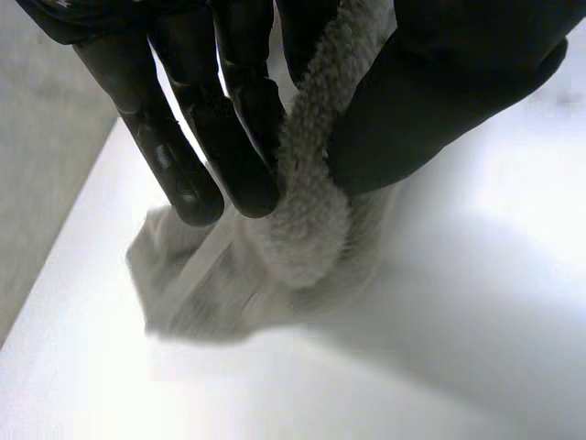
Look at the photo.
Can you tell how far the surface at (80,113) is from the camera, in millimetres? 619 millimetres
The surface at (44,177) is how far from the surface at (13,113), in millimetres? 104 millimetres
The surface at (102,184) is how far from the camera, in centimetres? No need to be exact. 59 centimetres
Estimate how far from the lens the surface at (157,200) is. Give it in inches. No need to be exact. 19 inches
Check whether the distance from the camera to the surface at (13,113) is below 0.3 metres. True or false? false
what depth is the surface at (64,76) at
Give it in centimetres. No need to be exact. 60 centimetres
